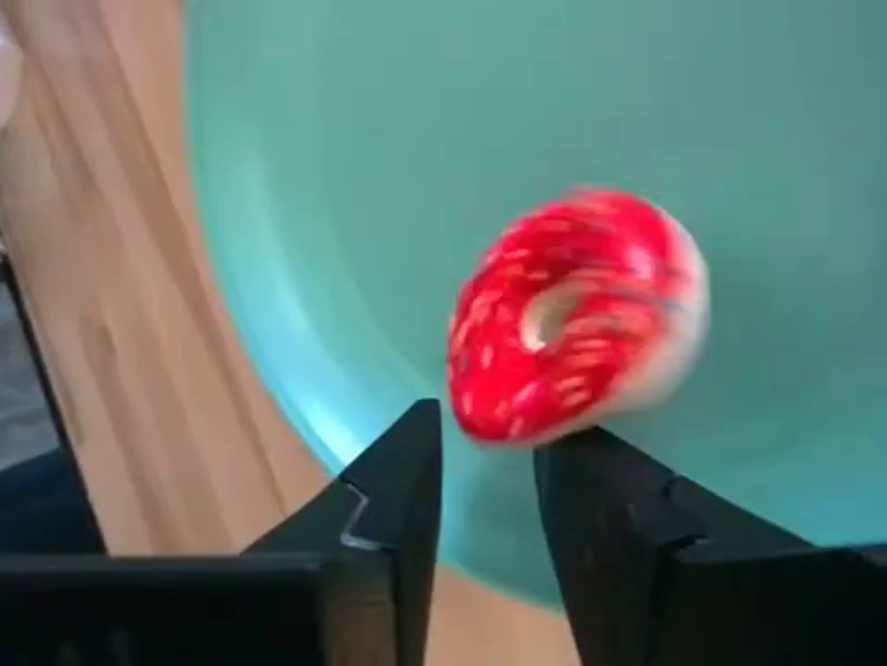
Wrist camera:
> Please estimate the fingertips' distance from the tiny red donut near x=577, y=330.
My estimate: 3.0 centimetres.
